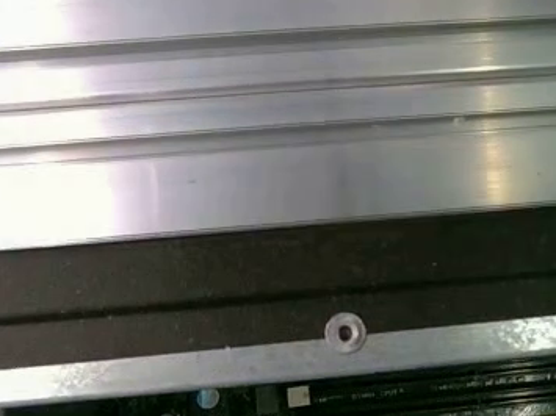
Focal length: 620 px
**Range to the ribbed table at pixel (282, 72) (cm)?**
The camera is 25.7 centimetres from the ribbed table at pixel (282, 72).

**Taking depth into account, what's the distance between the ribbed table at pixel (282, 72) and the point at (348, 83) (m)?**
roughly 0.028 metres

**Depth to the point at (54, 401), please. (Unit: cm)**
7.5 centimetres or so.

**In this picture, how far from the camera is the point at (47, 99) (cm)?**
25.5 centimetres or so.

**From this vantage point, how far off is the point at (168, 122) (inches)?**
That's 10.0 inches.

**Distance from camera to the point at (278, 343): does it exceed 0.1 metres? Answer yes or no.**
no

